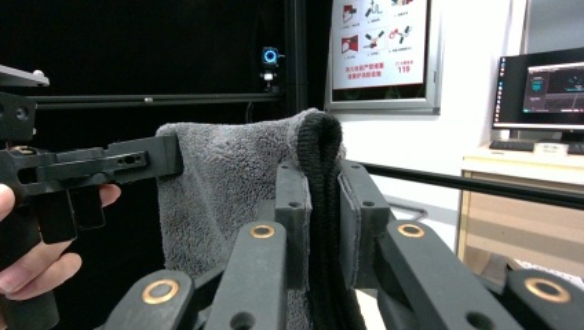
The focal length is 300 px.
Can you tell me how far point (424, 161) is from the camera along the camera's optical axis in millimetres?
1376

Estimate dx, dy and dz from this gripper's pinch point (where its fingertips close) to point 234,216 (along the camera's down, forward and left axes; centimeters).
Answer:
(1.8, 3.1, 3.6)

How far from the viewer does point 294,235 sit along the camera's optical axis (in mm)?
77

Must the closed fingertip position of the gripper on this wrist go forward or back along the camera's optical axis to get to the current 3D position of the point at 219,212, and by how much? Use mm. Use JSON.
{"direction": "forward", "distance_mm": 42}

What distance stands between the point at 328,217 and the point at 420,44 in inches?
55.76

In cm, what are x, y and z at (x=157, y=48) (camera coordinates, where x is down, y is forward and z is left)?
(-43.0, 110.3, 49.6)

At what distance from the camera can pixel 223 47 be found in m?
1.30

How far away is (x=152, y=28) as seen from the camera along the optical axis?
1.08m

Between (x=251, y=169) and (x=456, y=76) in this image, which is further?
(x=456, y=76)

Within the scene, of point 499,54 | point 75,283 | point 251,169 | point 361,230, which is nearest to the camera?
point 361,230

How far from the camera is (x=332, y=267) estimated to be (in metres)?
0.09

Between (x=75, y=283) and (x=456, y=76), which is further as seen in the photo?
(x=456, y=76)

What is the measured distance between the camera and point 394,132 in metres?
1.46

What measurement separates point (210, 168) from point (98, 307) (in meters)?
1.45

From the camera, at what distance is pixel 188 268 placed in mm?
185

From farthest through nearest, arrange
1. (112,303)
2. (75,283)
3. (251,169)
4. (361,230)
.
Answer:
(112,303) → (75,283) → (251,169) → (361,230)

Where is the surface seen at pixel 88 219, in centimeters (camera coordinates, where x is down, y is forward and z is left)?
(3.7, 20.0, 13.6)

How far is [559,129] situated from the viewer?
53.03 inches

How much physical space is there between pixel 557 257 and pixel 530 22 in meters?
1.17

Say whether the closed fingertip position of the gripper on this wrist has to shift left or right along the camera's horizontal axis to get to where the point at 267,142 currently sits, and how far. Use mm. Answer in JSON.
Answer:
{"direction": "left", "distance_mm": 19}

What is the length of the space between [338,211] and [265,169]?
1.69 inches

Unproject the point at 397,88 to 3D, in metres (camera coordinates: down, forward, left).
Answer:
(-0.356, 1.395, -0.494)

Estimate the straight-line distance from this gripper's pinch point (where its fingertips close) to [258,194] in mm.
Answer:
30

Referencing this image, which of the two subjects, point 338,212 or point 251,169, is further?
point 251,169

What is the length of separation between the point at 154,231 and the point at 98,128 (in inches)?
20.91

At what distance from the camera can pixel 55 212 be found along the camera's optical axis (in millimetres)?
170

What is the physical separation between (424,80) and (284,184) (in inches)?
55.21
